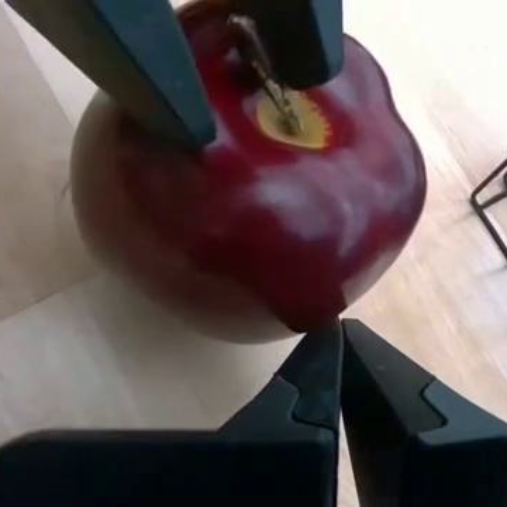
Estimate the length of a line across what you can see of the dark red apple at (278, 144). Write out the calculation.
True size ≈ 6.7 cm
Endpoints: (138, 285), (370, 53)
Size in pixels = √((370 - 138)² + (285 - 53)²) = 328 px
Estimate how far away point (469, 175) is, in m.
0.208
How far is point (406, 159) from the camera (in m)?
0.091
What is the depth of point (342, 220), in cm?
7.9
